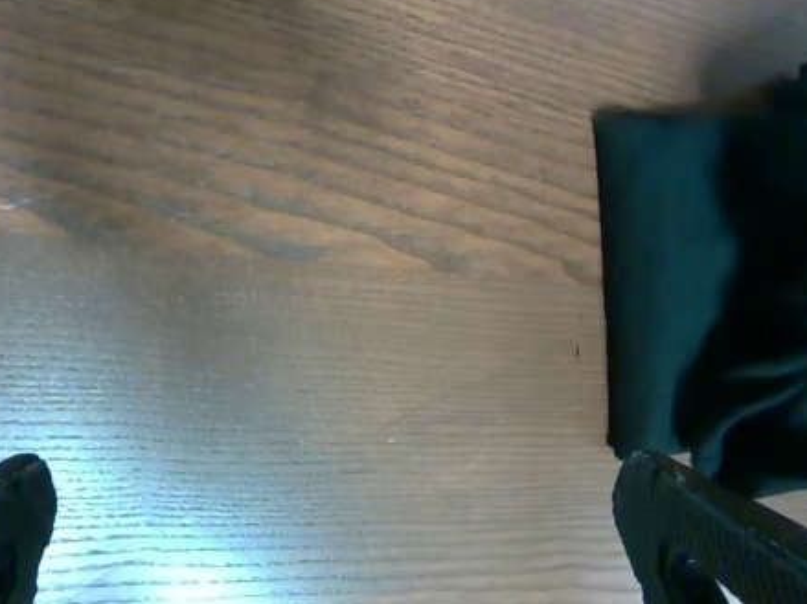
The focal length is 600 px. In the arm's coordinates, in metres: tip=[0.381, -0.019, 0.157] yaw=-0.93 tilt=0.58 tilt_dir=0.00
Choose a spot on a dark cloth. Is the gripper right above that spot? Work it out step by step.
Dark cloth: pixel (760, 202)
Where the gripper would land: (191, 351)
Gap right in the image ~ 0.313 m
Gap up in the image ~ 0.076 m
Image right, in the arm's axes = (cos(yaw), sin(yaw)) = (cos(-0.93), sin(-0.93)) = (0.598, -0.802)
Image up, in the arm's axes = (-sin(yaw), cos(yaw)) = (0.802, 0.598)
Move = gap right * image right + gap up * image up = 0.313 * (0.598, -0.802) + 0.076 * (0.802, 0.598) = (0.248, -0.206) m
New position = tip + move = (0.381, -0.019) + (0.248, -0.206) = (0.629, -0.225) m
Distance to move = sqrt(0.248**2 + (-0.206)**2) = 0.322 m
Lined up (within 0.02 m)? 0.322 >= 0.02, so no
